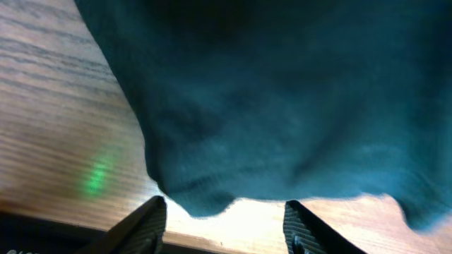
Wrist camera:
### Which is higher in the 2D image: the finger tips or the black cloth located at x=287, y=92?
the black cloth located at x=287, y=92

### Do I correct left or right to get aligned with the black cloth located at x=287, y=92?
right

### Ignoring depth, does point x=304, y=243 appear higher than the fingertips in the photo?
no

